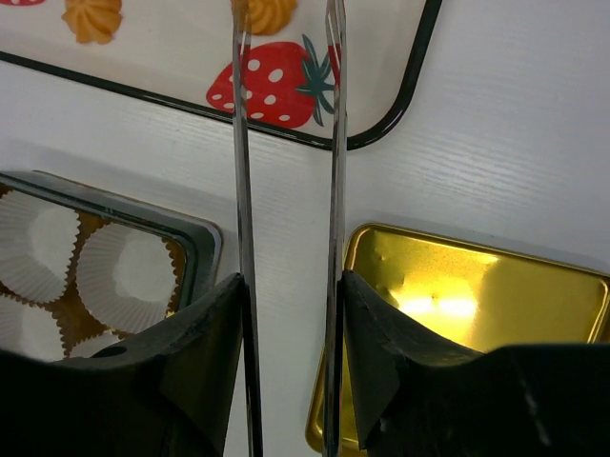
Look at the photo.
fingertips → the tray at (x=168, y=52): 19.4 centimeters
